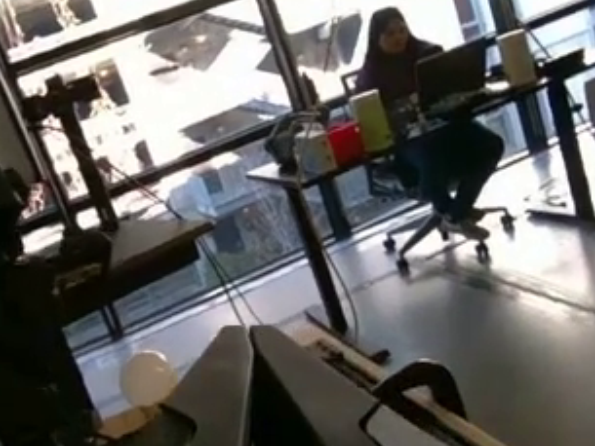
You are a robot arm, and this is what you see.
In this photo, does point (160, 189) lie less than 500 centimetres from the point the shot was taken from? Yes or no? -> yes
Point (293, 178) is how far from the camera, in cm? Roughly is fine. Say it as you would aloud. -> two hundred fifty-two centimetres
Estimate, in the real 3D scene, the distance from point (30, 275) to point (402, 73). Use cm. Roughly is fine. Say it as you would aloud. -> three hundred eight centimetres
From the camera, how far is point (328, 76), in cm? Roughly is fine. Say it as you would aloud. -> four hundred two centimetres
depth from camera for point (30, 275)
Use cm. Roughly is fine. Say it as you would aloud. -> forty centimetres
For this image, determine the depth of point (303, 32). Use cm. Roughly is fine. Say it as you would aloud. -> three hundred ninety-two centimetres
